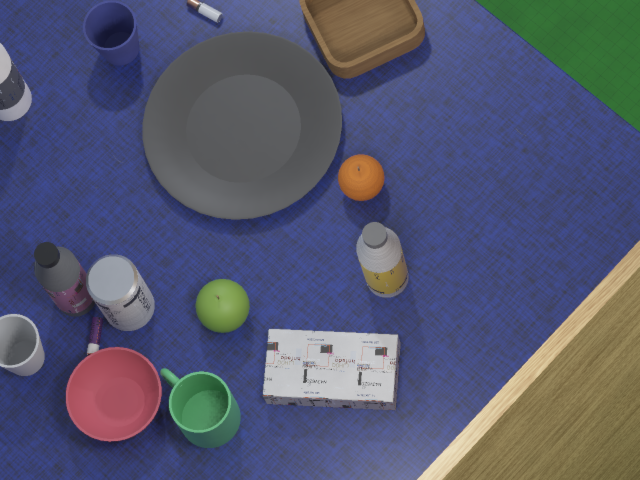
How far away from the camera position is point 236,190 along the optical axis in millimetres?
3127

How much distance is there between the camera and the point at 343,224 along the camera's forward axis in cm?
310.2

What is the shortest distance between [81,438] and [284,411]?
261 mm

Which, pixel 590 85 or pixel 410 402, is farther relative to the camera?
pixel 590 85

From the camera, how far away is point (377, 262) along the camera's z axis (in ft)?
9.657

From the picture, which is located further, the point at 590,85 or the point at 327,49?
the point at 590,85

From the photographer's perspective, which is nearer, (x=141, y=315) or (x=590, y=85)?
(x=141, y=315)

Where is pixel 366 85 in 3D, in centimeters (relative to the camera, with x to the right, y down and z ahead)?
(6.1, -20.3, 316.1)

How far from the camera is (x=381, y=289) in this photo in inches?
119.38

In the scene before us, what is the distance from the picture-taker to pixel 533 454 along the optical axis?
9.483ft

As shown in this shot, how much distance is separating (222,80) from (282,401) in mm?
453

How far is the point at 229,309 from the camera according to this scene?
9.912ft

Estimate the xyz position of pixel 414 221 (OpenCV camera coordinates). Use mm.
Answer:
(121, -24, 3092)

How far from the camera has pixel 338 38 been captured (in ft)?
10.448

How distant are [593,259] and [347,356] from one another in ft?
1.108

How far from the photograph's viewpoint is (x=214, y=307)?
3021 mm

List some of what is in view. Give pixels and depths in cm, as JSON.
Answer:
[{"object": "mug", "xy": [203, 408], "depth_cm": 304.0}, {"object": "can", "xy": [120, 292], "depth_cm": 297.8}]

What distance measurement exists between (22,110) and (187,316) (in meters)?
0.367
